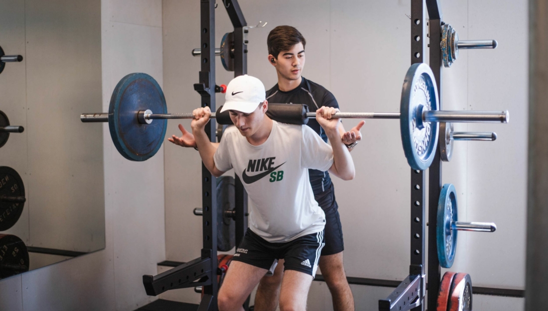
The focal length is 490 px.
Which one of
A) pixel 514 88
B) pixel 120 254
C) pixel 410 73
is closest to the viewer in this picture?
pixel 410 73

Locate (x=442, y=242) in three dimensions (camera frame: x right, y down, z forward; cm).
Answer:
(96, 50, 279)

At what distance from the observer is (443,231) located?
2766 millimetres

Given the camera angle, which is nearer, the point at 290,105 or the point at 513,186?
the point at 290,105

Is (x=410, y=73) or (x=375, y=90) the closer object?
(x=410, y=73)

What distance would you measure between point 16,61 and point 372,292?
2932mm

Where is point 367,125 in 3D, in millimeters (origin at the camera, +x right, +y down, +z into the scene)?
(713, -227, 3715)

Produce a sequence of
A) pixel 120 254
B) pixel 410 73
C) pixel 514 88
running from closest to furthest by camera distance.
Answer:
1. pixel 410 73
2. pixel 514 88
3. pixel 120 254

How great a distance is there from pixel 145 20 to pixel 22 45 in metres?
1.24

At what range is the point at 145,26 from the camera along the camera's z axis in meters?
4.18

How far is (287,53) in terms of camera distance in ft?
8.80

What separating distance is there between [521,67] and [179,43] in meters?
2.72

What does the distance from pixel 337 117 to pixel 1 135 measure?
7.00 ft

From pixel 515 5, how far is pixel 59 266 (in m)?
3.62

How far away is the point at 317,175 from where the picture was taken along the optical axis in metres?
2.71

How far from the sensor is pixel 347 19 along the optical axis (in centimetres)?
376

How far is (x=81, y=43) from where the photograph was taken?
3.60 metres

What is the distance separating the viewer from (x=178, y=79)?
170 inches

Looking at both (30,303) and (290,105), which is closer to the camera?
(290,105)

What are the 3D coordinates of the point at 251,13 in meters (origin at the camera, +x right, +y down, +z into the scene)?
(-0.19, -1.17, 4.04)

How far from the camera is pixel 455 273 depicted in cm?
288

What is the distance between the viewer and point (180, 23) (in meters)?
4.29

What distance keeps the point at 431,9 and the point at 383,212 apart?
1.54 m
